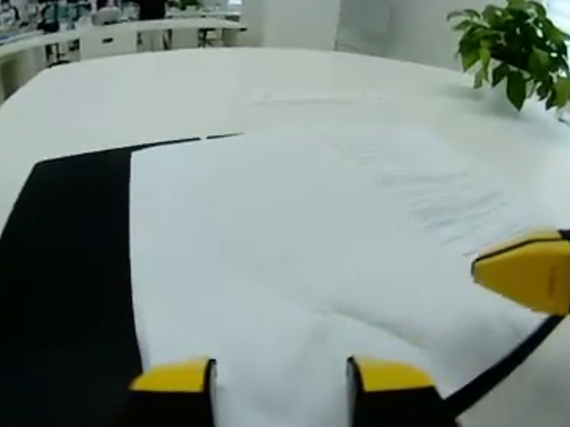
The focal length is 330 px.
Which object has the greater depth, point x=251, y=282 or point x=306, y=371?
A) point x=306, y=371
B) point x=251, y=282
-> B)
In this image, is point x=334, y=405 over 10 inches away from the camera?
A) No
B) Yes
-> A)
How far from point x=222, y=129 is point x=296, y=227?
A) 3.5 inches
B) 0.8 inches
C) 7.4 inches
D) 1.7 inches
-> C)
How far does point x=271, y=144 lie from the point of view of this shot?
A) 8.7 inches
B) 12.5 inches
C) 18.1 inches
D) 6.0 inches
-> B)
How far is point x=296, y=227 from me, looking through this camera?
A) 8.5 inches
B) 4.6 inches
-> A)
